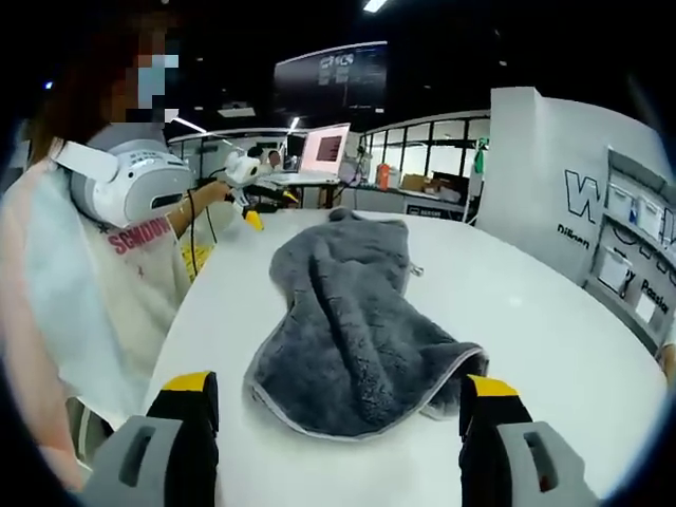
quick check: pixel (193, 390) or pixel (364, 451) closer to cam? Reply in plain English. For pixel (193, 390) versus pixel (364, 451), closer to the camera is pixel (193, 390).
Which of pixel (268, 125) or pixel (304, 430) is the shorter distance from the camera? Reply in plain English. Looking at pixel (268, 125) and pixel (304, 430), the camera sits closer to pixel (304, 430).
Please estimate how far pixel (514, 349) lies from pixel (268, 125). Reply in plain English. The actual distance between pixel (514, 349) and pixel (268, 125) is close to 276.9 in.
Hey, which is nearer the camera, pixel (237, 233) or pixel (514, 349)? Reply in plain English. Checking pixel (237, 233) against pixel (514, 349), the one with less depth is pixel (514, 349).
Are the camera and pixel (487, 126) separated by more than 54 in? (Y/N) Y.
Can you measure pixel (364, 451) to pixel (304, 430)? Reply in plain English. The segment joining pixel (364, 451) and pixel (304, 430) has a length of 1.9 in.
